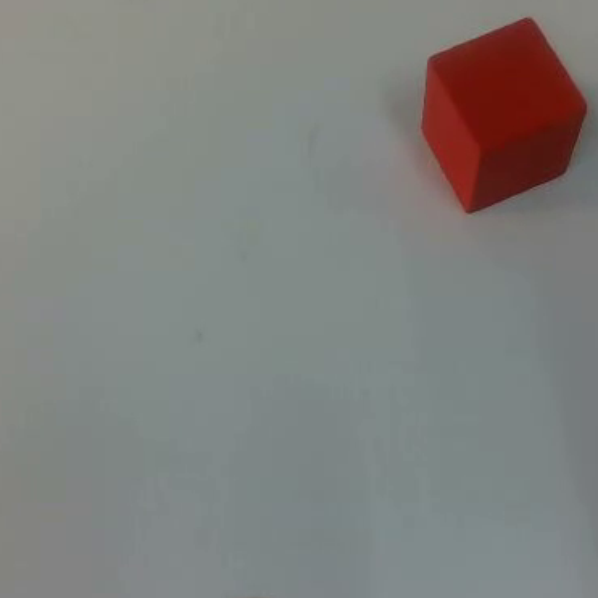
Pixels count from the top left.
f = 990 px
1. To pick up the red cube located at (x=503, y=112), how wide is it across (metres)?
Around 0.067 metres, I'd say.
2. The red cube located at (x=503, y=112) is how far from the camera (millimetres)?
Roughly 391 millimetres from the viewpoint.
